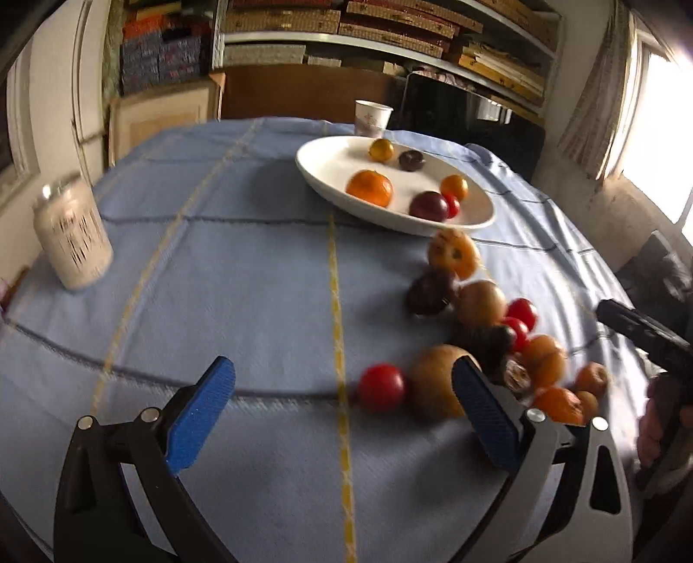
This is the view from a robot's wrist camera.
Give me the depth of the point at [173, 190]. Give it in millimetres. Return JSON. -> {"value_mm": 266}
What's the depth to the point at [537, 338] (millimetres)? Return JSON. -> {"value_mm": 161}
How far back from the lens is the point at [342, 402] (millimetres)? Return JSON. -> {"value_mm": 141}
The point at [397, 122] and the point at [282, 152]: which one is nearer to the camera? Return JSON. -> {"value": "point at [282, 152]"}
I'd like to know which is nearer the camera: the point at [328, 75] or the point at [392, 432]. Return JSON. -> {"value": "point at [392, 432]"}
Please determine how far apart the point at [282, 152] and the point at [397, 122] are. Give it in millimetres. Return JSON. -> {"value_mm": 1001}
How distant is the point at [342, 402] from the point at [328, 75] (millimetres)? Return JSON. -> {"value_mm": 1344}
